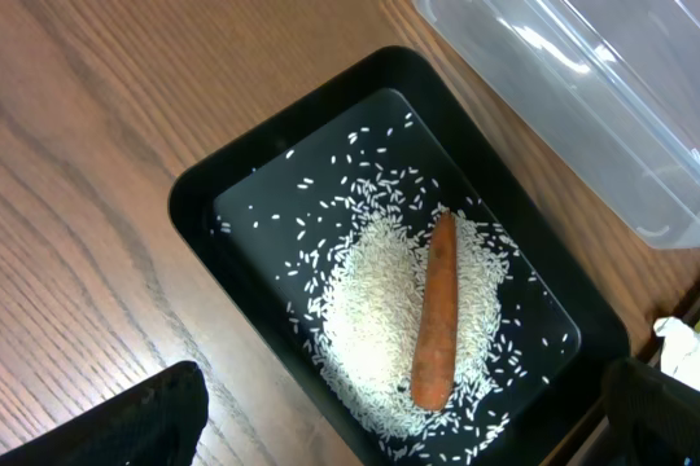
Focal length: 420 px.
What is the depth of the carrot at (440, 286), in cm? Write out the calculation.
Physical size ~ 13.0 cm
Edges: (429, 409), (448, 214)
Size in the image = sqrt((448 - 429)**2 + (409 - 214)**2) = 196 px
Depth = focal length * physical size / size in the image = 420 * 13.0 / 196 = 27.9 cm
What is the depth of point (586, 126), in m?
0.283
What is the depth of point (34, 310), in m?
0.244
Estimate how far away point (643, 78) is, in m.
0.367
